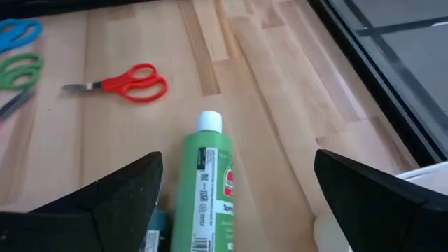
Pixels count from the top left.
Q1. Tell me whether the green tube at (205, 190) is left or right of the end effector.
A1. left

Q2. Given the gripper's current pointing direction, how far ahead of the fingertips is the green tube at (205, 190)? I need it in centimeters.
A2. 6

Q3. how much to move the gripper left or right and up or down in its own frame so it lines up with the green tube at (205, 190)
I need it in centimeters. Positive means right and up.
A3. [-3, -6]

